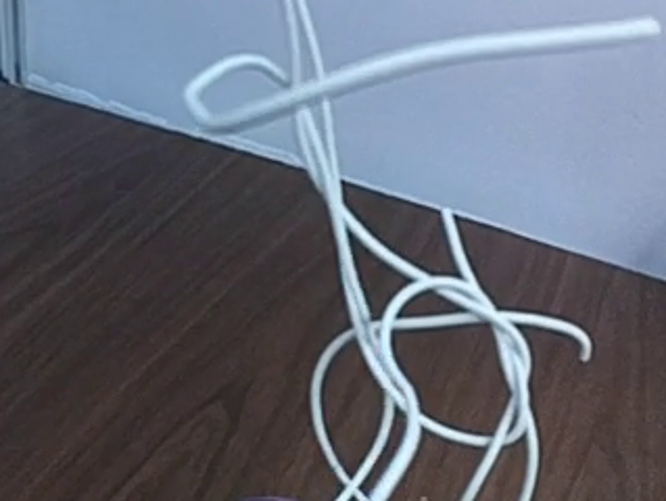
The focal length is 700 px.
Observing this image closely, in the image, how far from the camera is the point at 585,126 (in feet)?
1.700

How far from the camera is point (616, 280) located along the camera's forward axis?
0.485 m

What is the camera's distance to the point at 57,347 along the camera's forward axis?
0.354 metres

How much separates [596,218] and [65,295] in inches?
16.05

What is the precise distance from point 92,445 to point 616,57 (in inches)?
17.24

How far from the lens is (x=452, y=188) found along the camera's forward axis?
58.5 cm

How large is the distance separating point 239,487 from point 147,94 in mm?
467

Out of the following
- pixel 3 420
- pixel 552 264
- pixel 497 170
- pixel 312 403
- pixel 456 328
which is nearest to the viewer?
pixel 3 420

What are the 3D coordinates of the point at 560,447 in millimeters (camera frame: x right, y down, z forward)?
(118, 102, 343)

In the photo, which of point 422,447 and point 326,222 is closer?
point 422,447

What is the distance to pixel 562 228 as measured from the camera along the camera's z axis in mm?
564

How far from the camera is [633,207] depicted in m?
0.536

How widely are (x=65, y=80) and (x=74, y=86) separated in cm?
1.2

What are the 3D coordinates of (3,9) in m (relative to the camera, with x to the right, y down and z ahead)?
(-0.344, -0.250, 0.650)

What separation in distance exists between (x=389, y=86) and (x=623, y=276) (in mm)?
239

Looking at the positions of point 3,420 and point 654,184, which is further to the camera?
point 654,184

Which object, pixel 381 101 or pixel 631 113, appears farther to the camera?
pixel 381 101

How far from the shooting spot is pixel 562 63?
50.2 centimetres

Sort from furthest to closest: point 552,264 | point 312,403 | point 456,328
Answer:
1. point 552,264
2. point 456,328
3. point 312,403

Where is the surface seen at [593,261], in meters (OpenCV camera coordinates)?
(0.195, 0.010, 0.502)

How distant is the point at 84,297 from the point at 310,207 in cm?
18.6

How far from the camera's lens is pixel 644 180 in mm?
522

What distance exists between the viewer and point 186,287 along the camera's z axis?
1.359 ft
